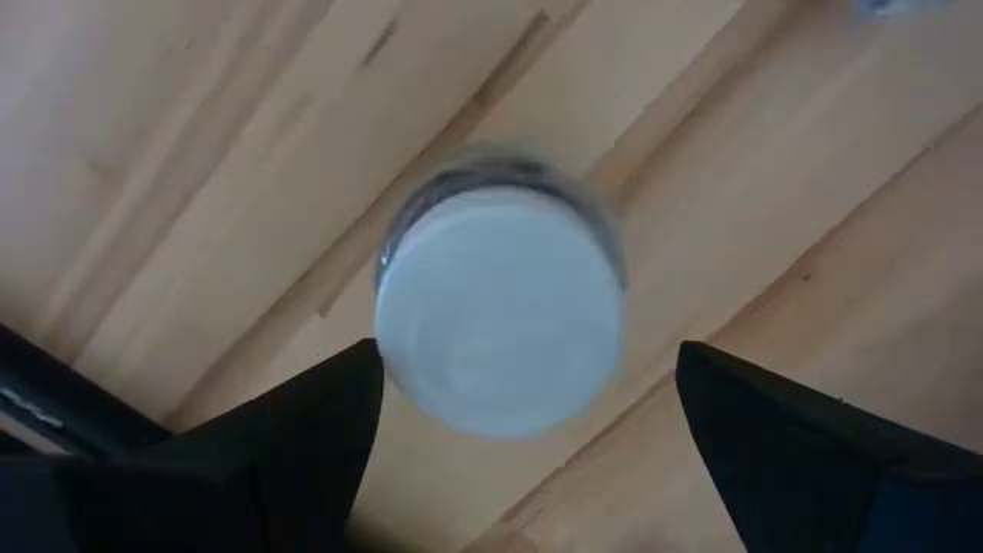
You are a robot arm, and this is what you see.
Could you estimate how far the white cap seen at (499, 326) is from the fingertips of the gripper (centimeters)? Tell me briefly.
The white cap seen at (499, 326) is 2.0 centimetres away.
